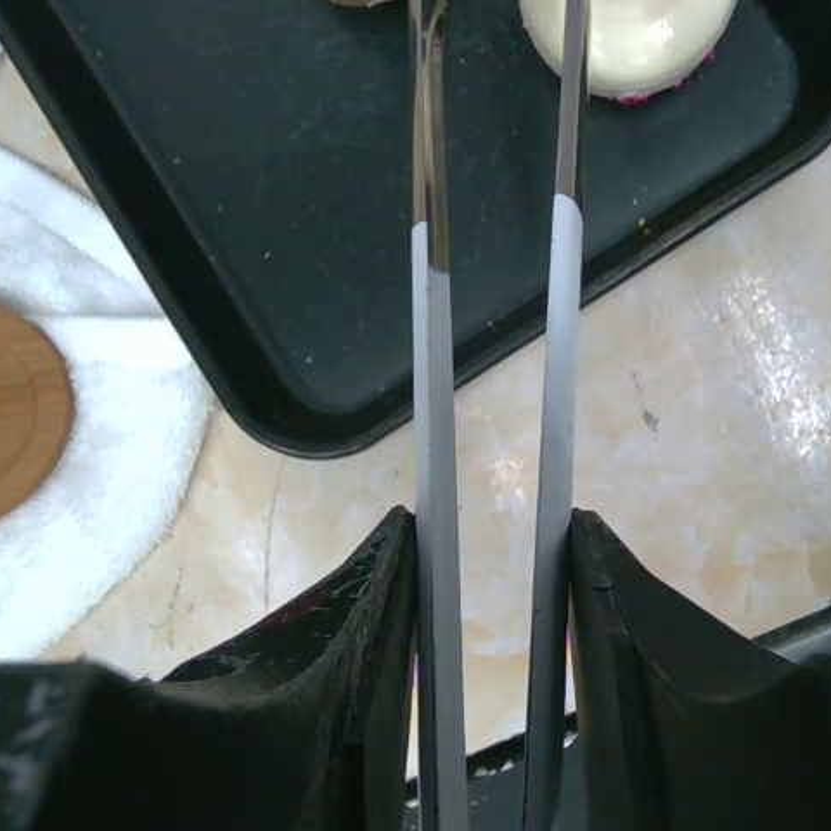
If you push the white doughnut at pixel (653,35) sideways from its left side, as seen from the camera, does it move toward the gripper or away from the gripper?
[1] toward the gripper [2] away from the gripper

2

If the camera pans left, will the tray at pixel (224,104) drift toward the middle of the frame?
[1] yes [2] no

1

